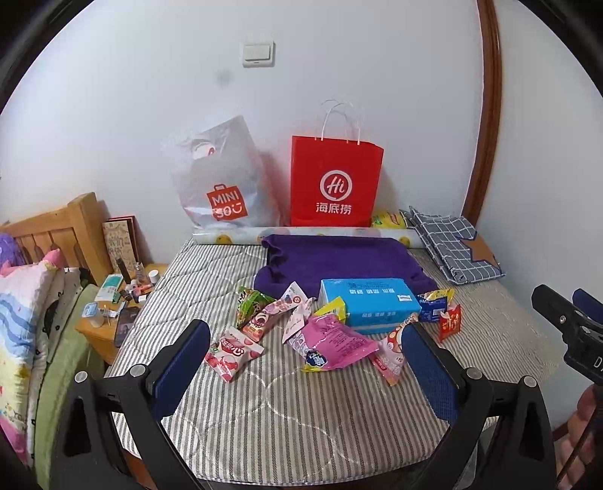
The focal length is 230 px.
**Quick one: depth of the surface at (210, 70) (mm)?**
Looking through the camera, the surface at (210, 70) is about 459 mm away.

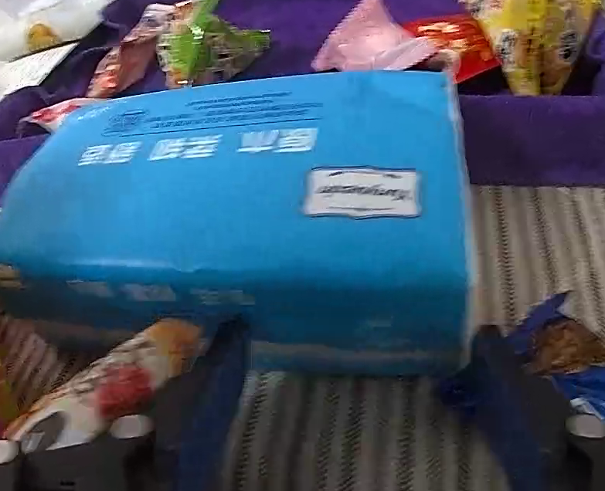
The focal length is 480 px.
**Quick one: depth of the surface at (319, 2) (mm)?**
Looking through the camera, the surface at (319, 2) is about 313 mm away.

